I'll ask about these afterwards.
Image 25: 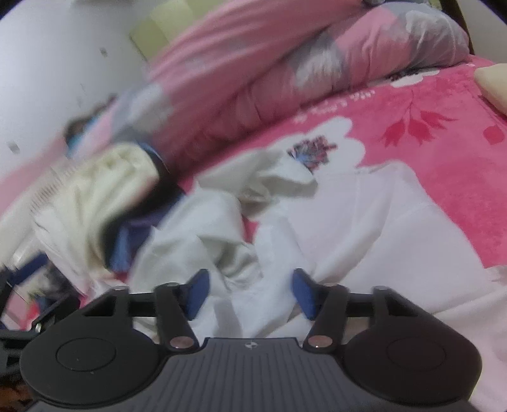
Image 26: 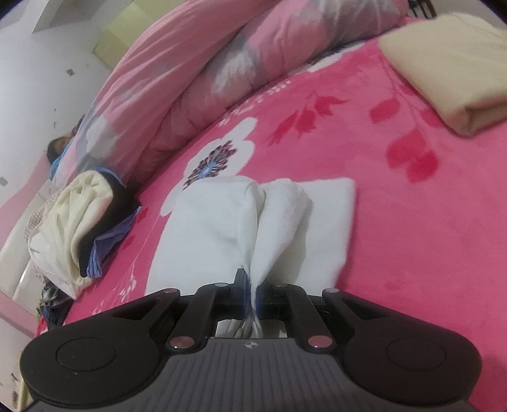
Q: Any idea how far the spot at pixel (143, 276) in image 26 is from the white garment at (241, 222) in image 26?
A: Roughly 0.261 m.
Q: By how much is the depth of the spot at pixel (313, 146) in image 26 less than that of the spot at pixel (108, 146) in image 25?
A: 0.256 m.
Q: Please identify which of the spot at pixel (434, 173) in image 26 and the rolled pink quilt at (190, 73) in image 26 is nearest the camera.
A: The spot at pixel (434, 173) in image 26.
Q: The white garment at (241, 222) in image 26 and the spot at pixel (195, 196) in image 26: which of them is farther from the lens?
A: The spot at pixel (195, 196) in image 26.
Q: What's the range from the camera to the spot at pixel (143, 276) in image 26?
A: Roughly 0.345 m.
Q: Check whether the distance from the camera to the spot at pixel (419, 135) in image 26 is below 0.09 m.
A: Nope.
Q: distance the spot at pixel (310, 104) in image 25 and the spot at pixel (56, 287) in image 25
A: Roughly 0.768 m.
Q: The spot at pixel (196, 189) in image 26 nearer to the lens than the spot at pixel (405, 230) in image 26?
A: Nope.
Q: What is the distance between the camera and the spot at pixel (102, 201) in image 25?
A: Roughly 0.411 m.
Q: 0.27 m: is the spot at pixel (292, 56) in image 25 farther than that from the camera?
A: Yep.
